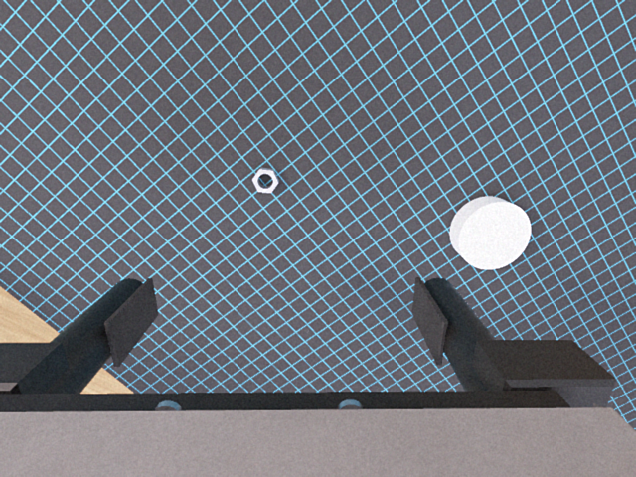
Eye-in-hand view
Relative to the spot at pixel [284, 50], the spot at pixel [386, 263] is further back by 4.4 cm.
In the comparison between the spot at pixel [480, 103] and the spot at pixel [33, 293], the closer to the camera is the spot at pixel [480, 103].
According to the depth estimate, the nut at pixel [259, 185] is 20.5 cm from the camera.
